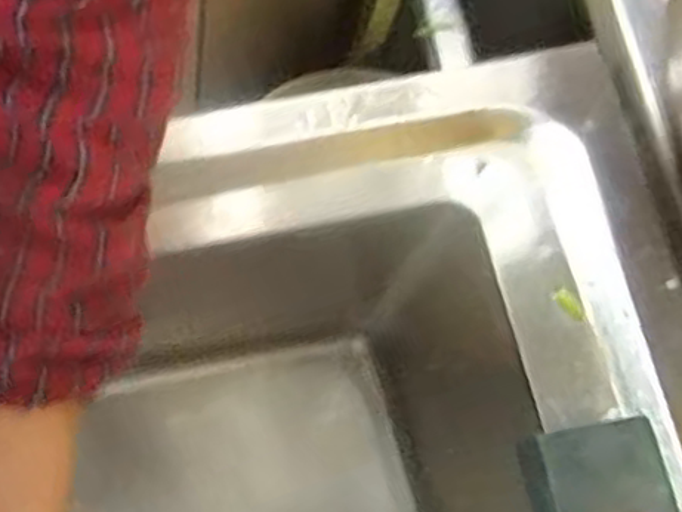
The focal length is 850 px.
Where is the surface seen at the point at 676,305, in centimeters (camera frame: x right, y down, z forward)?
(16.3, 2.8, 46.4)

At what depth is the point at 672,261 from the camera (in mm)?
473

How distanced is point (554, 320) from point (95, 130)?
0.262m

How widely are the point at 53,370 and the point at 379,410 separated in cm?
39.0

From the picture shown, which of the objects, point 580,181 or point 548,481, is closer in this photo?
point 548,481

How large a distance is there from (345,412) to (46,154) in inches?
16.48

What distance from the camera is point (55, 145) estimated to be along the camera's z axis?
29.8 centimetres

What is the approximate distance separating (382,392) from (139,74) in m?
0.410

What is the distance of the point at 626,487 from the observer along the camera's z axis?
1.319 feet

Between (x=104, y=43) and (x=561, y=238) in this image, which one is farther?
(x=561, y=238)

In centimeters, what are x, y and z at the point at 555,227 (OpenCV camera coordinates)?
(10.7, -1.2, 47.5)

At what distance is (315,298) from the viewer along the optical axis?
0.674 m

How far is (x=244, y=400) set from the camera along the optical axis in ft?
2.223

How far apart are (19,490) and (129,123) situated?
15.4cm

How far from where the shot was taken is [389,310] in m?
0.632

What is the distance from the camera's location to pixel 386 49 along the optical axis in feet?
3.164

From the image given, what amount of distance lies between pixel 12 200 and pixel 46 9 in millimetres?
66

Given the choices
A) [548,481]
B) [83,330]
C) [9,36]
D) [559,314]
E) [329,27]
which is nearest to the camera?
[9,36]

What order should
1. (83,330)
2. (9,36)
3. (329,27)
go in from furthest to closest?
(329,27), (83,330), (9,36)

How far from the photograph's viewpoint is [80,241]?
1.008 feet

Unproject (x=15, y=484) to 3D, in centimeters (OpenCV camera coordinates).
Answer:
(-13.3, 9.3, 32.3)

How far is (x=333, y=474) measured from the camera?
2.170 ft

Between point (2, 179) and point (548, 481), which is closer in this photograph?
point (2, 179)
